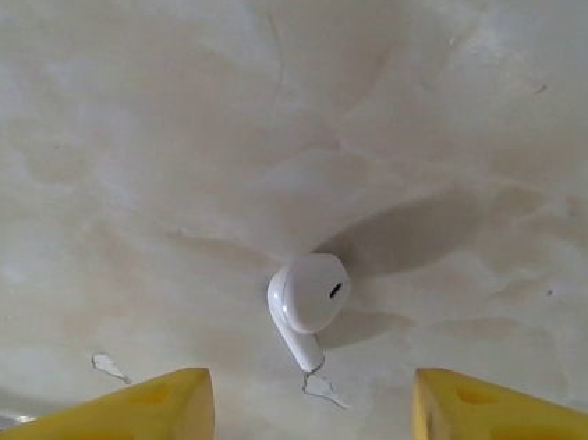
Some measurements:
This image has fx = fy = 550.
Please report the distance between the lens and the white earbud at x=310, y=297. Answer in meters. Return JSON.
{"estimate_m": 0.110}

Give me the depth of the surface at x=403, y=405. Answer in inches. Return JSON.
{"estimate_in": 5.6}

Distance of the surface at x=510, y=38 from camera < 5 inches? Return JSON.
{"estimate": true}

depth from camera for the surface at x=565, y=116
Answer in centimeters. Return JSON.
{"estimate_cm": 9.6}

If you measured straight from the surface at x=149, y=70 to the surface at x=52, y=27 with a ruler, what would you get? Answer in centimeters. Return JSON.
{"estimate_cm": 1.7}

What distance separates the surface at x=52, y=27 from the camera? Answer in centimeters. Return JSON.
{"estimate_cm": 8.9}

